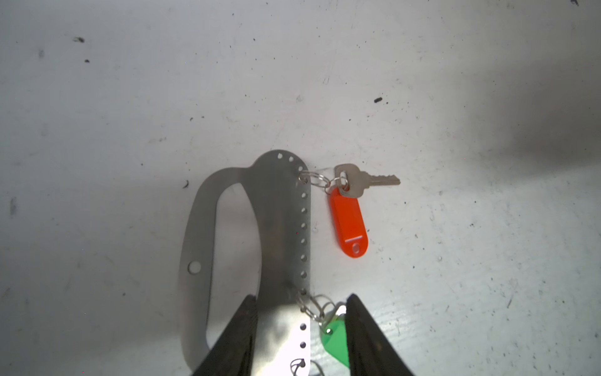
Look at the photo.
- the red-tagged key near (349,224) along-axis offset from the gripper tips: 2.5 inches
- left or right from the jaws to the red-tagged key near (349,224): Right
